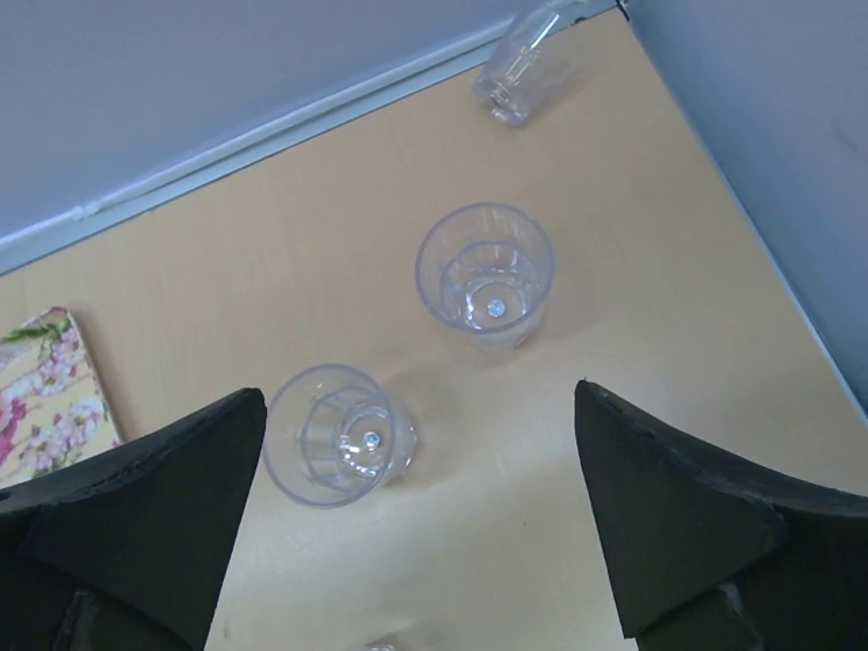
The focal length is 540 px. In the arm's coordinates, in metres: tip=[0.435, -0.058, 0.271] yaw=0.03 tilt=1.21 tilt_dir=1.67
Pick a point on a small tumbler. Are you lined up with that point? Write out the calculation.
Small tumbler: pixel (486, 258)
Spot straight below the gripper: (500, 467)
Offset right in the picture: about -0.002 m
Offset up in the picture: about 0.158 m
Picture right, in the arm's axes = (cos(yaw), sin(yaw)) = (cos(0.03), sin(0.03)) = (1.000, 0.030)
Picture up, in the arm's axes = (-sin(yaw), cos(yaw)) = (-0.030, 1.000)
Move = offset right * picture right + offset up * picture up = -0.002 * (1.000, 0.030) + 0.158 * (-0.030, 1.000) = (-0.007, 0.158) m
Target = tip + move = (0.435, -0.058) + (-0.007, 0.158) = (0.428, 0.100) m
Length of the move = sqrt((-0.007)^2 + 0.158^2) = 0.158 m
Lined up (within 0.02 m)? 0.158 >= 0.02, so no
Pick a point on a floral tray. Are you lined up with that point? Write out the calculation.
Floral tray: pixel (56, 417)
Spot straight below the gripper: (500, 467)
Offset right in the picture: about -0.376 m
Offset up in the picture: about 0.050 m
Picture right, in the arm's axes = (cos(yaw), sin(yaw)) = (cos(0.03), sin(0.03)) = (1.000, 0.030)
Picture up, in the arm's axes = (-sin(yaw), cos(yaw)) = (-0.030, 1.000)
Move = offset right * picture right + offset up * picture up = -0.376 * (1.000, 0.030) + 0.050 * (-0.030, 1.000) = (-0.378, 0.039) m
Target = tip + move = (0.435, -0.058) + (-0.378, 0.039) = (0.057, -0.019) m
Length of the move = sqrt((-0.378)^2 + 0.039^2) = 0.380 m
Lined up (within 0.02 m)? 0.380 >= 0.02, so no
